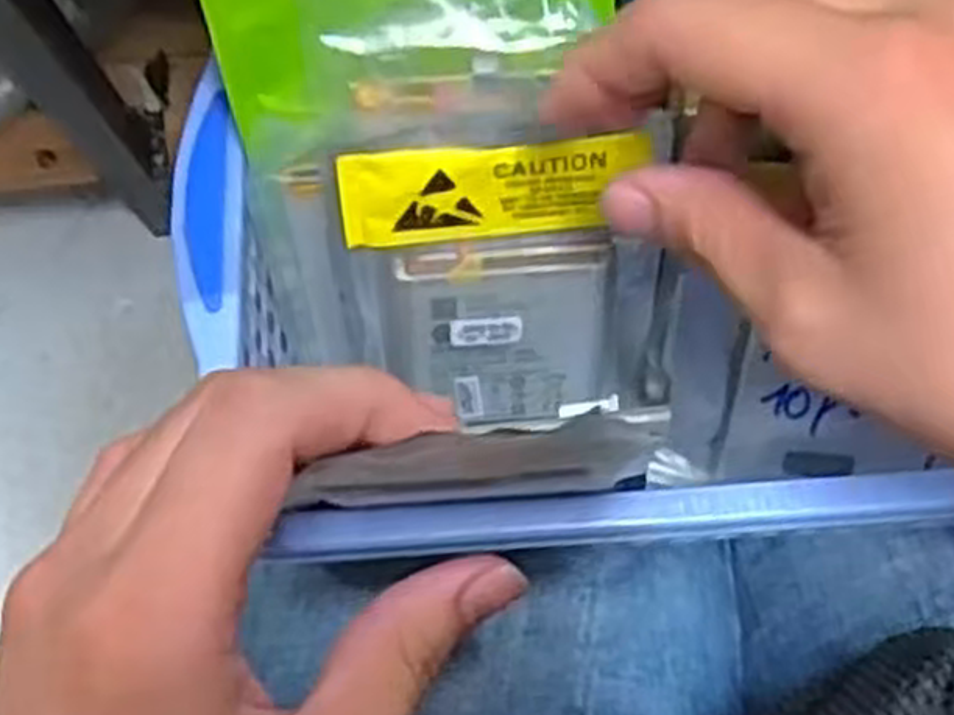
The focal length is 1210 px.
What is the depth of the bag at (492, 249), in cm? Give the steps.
Edges: (494, 70), (494, 426)
Physical span ≈ 9.7 cm
Span in the image = 426 - 70 = 356 px
Depth = focal length · physical span / span in the image = 1210 · 9.7 / 356 = 33.0 cm
